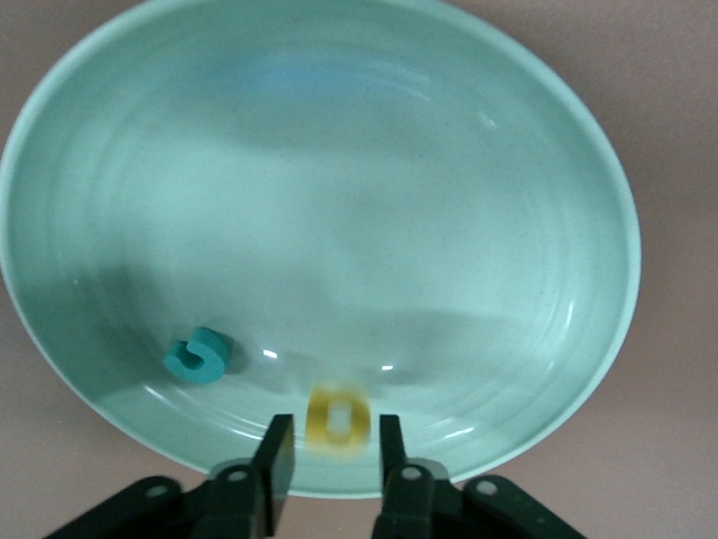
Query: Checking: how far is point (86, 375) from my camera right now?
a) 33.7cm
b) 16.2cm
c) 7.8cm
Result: b
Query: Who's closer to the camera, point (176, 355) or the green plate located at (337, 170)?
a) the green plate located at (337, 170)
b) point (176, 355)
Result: a
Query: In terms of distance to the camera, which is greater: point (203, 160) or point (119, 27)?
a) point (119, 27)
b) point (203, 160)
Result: b
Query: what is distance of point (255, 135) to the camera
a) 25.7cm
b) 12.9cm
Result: b
